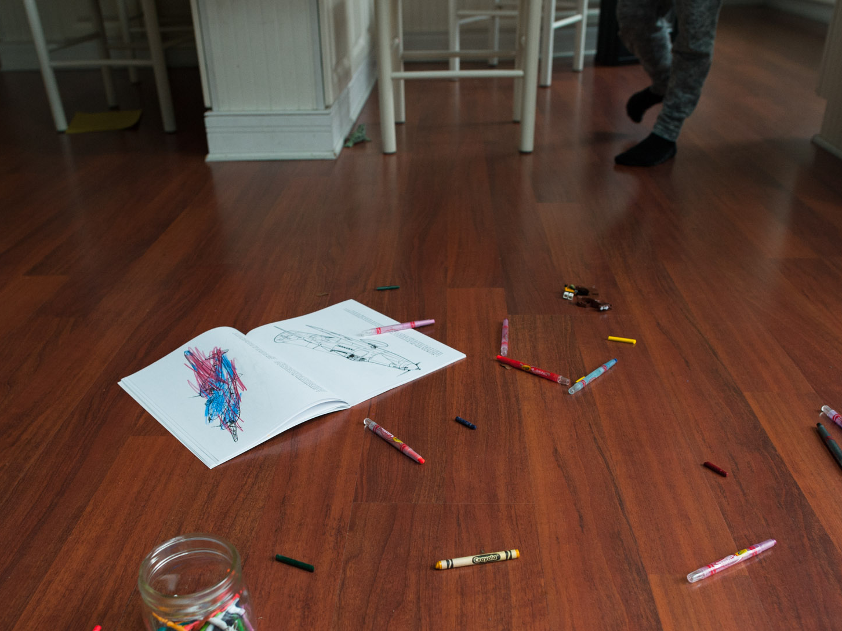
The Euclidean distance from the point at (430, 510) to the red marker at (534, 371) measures 1.0 feet.
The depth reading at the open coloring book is 4.1 feet.
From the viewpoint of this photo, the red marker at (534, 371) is 4.2 feet away.
